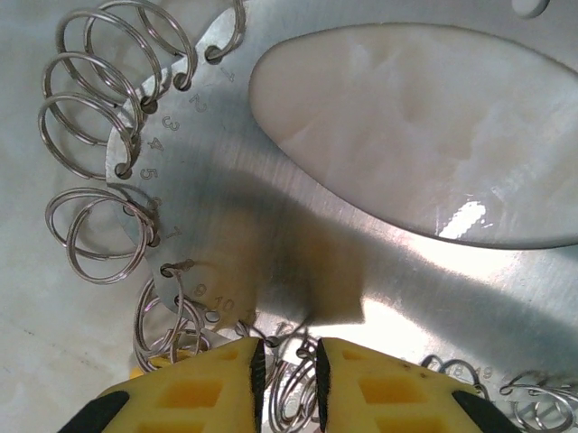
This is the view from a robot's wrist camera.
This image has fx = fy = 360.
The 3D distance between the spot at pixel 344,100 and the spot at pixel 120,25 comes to 5.6 cm.
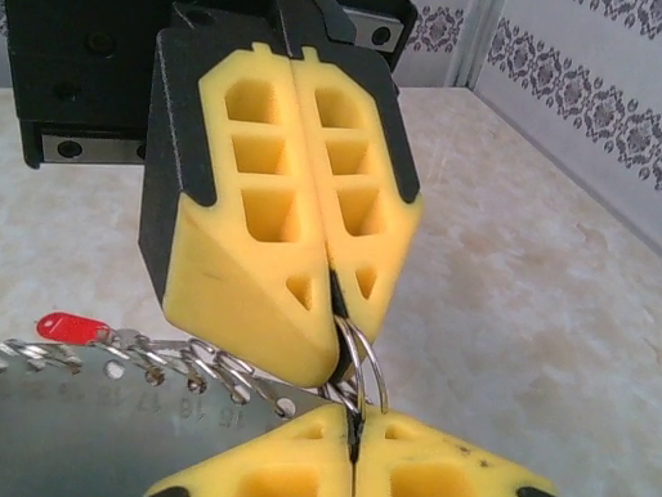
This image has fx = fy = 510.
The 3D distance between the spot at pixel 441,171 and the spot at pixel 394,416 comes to 53.3 cm.
